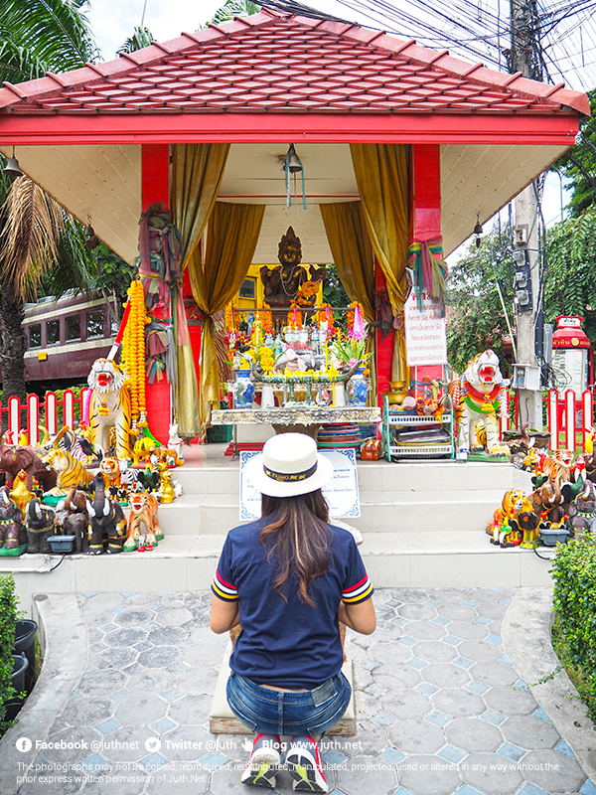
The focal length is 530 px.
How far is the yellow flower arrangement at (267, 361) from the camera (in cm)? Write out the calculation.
Endpoints: (264, 345), (268, 372)
Real size ~ 32.2 cm
Size in the image = sqrt((268 - 264)**2 + (372 - 345)**2) = 27 px
Distance = focal length * real size / size in the image = 530 * 32.2 / 27 = 632.1 cm
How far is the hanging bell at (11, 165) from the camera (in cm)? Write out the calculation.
Endpoints: (12, 155), (21, 176)
Real size ~ 23.5 cm
Size in the image = sqrt((21 - 12)**2 + (176 - 155)**2) = 23 px
Distance = focal length * real size / size in the image = 530 * 23.5 / 23 = 541.5 cm
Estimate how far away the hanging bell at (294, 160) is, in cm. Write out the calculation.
Endpoints: (289, 144), (298, 171)
Real size ~ 32.1 cm
Size in the image = sqrt((298 - 289)**2 + (171 - 144)**2) = 28 px
Distance = focal length * real size / size in the image = 530 * 32.1 / 28 = 607.6 cm
